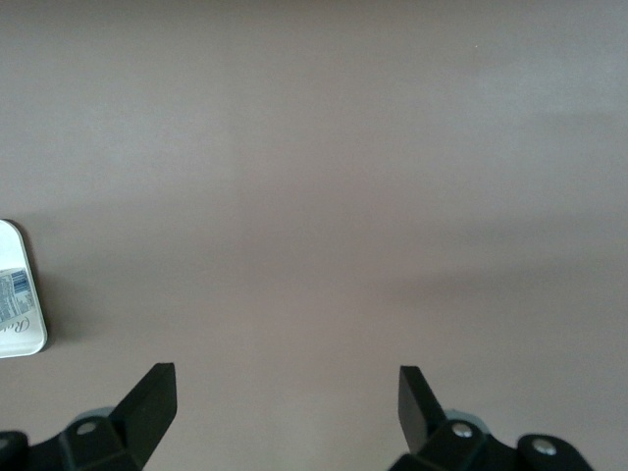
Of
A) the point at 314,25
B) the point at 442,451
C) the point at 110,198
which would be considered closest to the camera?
the point at 442,451

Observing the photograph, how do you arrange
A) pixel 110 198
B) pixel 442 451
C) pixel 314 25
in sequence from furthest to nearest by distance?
pixel 110 198 > pixel 314 25 > pixel 442 451

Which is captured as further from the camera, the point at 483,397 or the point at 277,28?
the point at 483,397

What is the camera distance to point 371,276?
581mm

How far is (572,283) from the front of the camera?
1.896 ft

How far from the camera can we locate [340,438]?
0.636 m

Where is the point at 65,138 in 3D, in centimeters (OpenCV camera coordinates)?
(-36.5, -14.3, 54.7)

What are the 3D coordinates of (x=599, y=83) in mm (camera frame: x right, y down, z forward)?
(393, -213, 522)

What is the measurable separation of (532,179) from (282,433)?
1.851ft

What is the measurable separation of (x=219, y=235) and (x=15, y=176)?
1.031 feet

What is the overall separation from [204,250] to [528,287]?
49.9 cm

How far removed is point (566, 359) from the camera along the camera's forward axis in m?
0.602

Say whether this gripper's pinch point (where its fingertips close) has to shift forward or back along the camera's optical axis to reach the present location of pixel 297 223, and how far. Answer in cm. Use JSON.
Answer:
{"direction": "forward", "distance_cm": 40.2}

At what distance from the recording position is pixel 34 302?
23.13 inches

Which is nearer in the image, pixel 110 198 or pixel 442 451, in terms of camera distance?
pixel 442 451

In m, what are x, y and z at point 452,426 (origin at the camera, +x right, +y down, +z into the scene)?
(0.039, 0.054, 0.107)

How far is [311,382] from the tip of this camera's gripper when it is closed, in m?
0.486

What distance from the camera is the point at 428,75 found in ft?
1.720

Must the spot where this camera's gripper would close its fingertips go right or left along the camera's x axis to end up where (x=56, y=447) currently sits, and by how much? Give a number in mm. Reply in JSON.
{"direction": "left", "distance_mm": 60}

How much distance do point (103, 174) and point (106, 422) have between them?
535 mm

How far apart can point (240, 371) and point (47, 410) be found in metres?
0.338

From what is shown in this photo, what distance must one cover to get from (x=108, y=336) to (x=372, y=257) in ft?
1.440

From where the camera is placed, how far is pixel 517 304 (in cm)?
58.6

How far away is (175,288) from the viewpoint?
58.9 centimetres

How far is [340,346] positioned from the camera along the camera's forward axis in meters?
0.604

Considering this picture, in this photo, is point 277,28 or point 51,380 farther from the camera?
point 51,380

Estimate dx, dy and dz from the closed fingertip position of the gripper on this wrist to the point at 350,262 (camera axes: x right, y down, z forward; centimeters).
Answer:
(6.3, -2.1, 41.3)
